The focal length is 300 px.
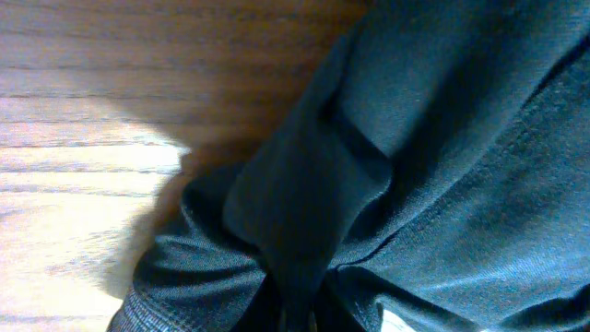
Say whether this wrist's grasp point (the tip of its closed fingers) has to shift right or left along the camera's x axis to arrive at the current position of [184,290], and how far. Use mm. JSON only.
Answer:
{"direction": "left", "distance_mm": 38}

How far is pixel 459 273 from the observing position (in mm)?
116

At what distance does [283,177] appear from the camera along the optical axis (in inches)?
3.34

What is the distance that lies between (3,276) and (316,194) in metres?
0.118

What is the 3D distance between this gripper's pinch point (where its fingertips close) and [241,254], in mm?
18

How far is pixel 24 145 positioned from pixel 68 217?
28mm

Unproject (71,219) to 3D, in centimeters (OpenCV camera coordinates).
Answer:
(-7.3, 1.7, 9.6)

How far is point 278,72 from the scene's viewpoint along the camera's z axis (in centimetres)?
7.7

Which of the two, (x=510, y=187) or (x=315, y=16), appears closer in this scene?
(x=315, y=16)

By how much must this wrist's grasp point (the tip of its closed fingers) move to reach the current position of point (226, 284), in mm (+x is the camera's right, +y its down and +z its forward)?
(-24, 7, 8)

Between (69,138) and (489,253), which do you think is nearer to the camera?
(69,138)

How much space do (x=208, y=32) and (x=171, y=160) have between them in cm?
3.9

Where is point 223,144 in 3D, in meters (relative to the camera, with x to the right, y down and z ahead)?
(-0.022, -0.007, 0.088)

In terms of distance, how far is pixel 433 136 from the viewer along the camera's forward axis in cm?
8.2

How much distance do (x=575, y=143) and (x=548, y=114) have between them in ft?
0.048

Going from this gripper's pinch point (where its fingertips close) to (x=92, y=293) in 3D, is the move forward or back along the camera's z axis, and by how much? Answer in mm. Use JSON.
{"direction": "forward", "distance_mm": 27}

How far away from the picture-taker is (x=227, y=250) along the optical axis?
0.311 ft

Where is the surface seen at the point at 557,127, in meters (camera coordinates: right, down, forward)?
(0.073, -0.011, 0.083)

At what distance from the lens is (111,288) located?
0.123 metres

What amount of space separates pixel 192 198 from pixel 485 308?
0.461 feet

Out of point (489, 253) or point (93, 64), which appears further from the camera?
point (489, 253)

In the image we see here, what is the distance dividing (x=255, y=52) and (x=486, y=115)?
6.1cm

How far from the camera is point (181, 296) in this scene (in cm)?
10.4

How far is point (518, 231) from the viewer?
10.2cm

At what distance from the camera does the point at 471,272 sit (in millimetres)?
115
